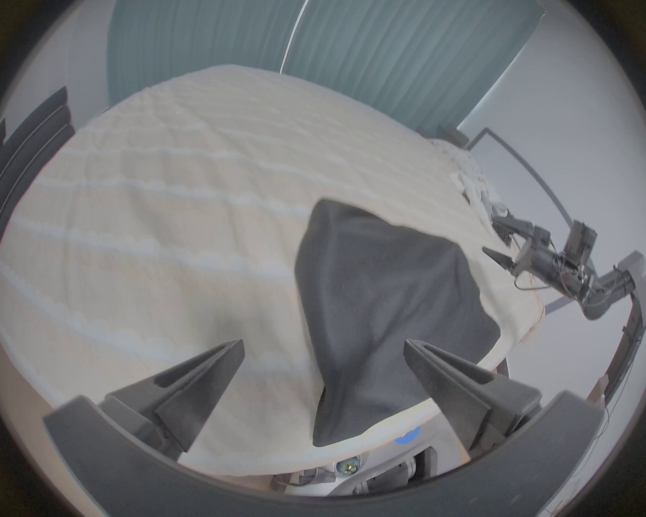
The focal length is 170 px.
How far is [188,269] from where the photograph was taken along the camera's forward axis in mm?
119

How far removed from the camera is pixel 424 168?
526 mm

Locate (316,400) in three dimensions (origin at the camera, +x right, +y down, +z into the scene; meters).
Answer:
(-0.004, 0.106, 0.108)

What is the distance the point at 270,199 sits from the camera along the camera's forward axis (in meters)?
0.186

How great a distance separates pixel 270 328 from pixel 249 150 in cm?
23.4

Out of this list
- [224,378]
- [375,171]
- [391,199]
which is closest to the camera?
[224,378]

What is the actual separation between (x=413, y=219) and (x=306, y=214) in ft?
0.686

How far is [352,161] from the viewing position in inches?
12.28

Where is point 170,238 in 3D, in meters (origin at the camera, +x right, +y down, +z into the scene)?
(-0.132, -0.017, 0.122)

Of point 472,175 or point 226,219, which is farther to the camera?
point 472,175

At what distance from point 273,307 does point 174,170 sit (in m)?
0.196

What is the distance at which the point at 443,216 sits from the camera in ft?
1.214

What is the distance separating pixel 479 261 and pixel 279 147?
1.717 feet

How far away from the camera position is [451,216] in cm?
40.3

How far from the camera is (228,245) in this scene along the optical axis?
0.142m

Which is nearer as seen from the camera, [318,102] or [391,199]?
[391,199]

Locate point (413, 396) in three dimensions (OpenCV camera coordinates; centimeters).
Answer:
(8.4, 12.7, 12.3)

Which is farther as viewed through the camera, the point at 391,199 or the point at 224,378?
the point at 391,199

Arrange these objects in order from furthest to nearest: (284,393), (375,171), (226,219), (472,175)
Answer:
(472,175)
(375,171)
(226,219)
(284,393)

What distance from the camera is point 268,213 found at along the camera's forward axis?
0.175 m

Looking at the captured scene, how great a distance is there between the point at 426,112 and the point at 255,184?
1.945 metres

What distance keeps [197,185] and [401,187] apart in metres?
0.366

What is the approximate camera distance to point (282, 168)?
0.220m
